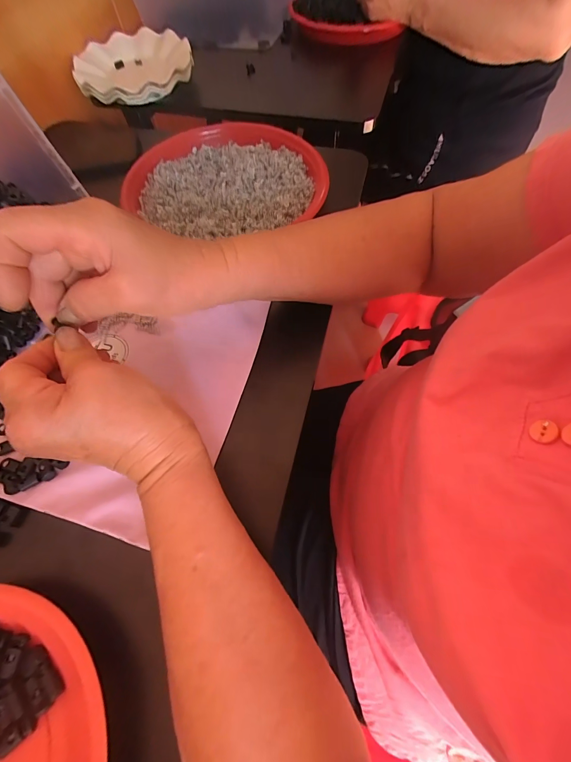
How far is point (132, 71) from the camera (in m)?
0.498
